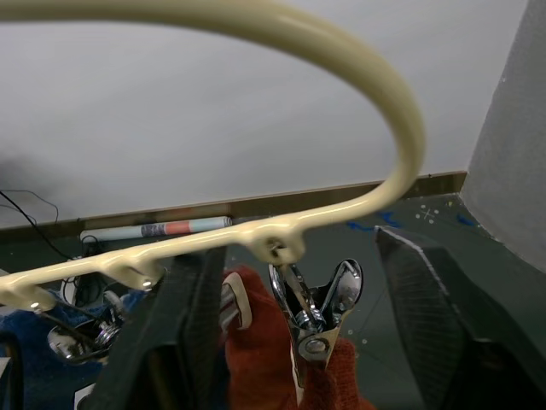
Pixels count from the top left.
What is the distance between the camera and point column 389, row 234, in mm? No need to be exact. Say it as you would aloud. ninety-five millimetres
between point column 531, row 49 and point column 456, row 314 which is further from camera point column 531, row 49
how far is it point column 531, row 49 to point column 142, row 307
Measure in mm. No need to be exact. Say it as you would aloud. nine hundred fifty-two millimetres
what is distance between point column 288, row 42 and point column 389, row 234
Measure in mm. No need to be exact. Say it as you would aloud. fifty-nine millimetres
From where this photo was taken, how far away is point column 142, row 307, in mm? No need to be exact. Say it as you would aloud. sixty-eight millimetres
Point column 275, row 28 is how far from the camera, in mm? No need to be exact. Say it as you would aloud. sixty-one millimetres
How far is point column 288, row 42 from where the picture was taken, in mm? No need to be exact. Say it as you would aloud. sixty-two millimetres
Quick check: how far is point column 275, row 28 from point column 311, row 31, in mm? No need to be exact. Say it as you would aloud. seven millimetres
